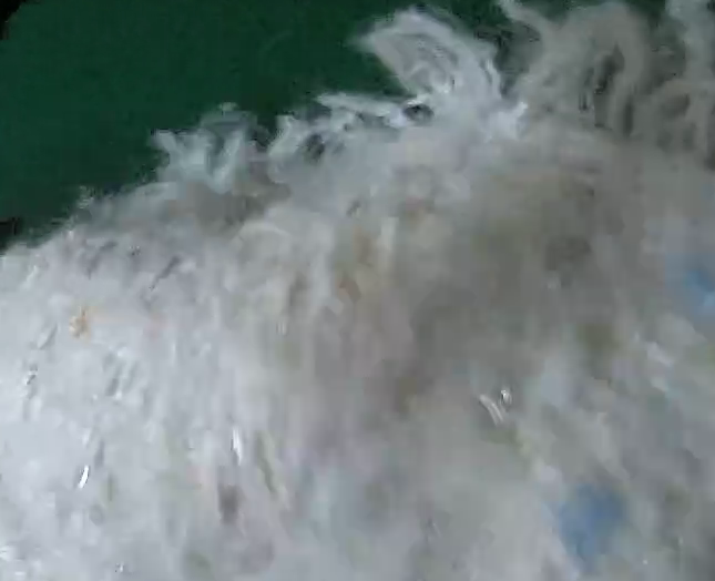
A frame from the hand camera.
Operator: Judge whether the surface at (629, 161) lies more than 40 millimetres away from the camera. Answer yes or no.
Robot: Yes
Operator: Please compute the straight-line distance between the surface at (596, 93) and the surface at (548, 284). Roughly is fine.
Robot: 3 centimetres
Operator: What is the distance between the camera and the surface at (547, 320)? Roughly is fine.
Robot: 8 centimetres
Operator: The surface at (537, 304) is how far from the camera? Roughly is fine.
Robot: 8 centimetres
